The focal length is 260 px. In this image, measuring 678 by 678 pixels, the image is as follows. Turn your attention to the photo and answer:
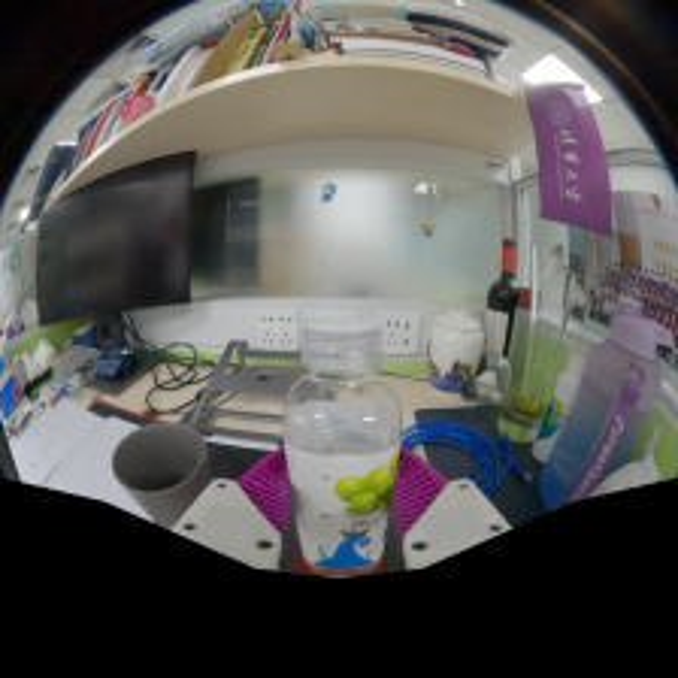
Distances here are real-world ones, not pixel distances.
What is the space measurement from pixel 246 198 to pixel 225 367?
33.6cm

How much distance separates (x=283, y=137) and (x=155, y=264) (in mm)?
350

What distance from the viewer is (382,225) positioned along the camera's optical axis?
467mm

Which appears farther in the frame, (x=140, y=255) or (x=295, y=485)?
(x=140, y=255)

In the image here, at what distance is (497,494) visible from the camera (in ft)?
0.71

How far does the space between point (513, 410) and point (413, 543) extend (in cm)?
35.9

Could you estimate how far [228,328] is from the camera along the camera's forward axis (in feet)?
1.70

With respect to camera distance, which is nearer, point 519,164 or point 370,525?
point 370,525

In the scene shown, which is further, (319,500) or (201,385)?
(201,385)

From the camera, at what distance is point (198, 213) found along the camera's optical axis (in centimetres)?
46.6

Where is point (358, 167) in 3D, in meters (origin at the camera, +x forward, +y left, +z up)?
(0.429, -0.034, 0.324)

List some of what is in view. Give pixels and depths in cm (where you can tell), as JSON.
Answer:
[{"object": "monitor", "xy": [116, 237]}, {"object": "white jar", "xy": [455, 343], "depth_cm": 38.7}, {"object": "dark bottle", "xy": [506, 313], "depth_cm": 40.1}, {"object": "blue basket", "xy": [464, 458], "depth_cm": 28.5}, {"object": "clear plastic bottle", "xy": [340, 455]}, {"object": "grey cup", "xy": [158, 464], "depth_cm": 17.3}]

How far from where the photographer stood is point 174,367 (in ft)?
1.71

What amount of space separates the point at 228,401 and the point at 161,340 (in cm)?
29.5

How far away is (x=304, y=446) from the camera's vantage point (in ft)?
0.32

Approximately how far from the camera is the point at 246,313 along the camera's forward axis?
504 mm

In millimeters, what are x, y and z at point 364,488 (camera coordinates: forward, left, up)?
(98, -10, -63)

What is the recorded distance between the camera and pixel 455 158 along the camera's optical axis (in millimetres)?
394
